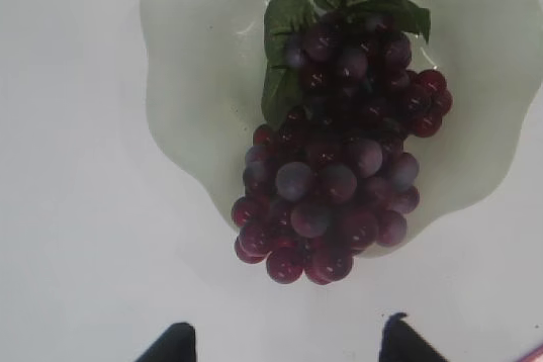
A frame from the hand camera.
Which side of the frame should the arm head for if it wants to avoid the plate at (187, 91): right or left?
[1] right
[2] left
[1]
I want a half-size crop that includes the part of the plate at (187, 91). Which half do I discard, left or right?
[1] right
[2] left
[1]
